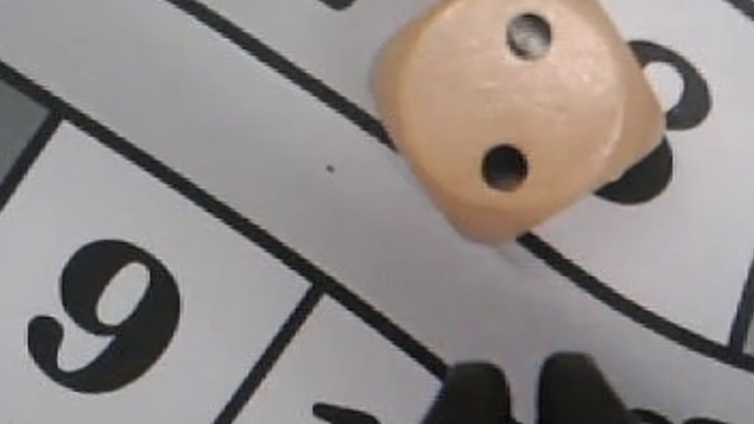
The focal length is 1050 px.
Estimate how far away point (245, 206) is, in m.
0.156
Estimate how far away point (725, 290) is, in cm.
15.2
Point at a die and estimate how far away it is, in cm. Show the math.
Location: (517, 103)
Endpoints: (410, 164), (618, 31)
Apparent size = √((618 − 410)² + (164 − 31)²) = 247 px
Actual size ≈ 2.9 cm
Distance = focal length × actual size / apparent size = 1050 × 2.9 / 247 = 12.3 cm
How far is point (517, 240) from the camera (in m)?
0.154
